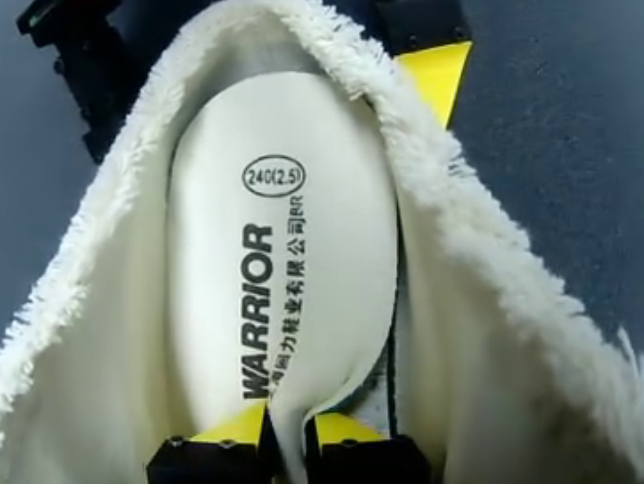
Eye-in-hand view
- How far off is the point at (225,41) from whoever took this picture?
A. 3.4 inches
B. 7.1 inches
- A
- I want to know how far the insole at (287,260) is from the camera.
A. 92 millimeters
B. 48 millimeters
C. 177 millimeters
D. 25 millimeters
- A
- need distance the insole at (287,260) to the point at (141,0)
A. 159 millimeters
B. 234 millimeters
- A
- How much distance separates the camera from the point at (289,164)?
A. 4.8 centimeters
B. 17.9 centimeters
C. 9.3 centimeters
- C
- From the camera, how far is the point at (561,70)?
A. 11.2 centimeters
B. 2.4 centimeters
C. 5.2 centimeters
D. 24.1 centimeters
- A
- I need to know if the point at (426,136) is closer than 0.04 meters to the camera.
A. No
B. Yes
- A
